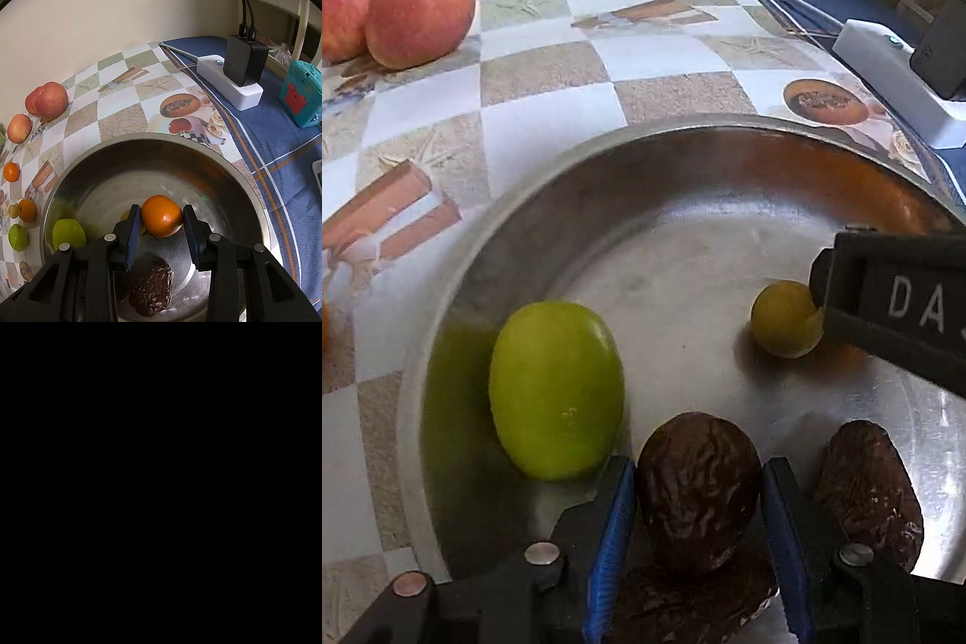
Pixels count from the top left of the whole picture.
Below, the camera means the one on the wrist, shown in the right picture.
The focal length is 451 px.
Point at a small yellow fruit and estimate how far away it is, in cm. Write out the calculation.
Pixel: (785, 320)
Edge pixels: (786, 280), (786, 359)
Size in pixels = 359 - 280 = 79 px
Actual size: about 2.6 cm
Depth = focal length * actual size / size in pixels = 451 * 2.6 / 79 = 14.8 cm
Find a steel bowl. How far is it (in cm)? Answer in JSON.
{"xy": [671, 179], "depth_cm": 16.7}
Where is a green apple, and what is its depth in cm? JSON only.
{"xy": [558, 388], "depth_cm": 11.1}
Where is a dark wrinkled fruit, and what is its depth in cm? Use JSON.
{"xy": [697, 502], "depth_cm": 10.6}
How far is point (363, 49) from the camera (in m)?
0.21
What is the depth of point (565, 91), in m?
0.19
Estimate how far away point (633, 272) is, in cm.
16.5
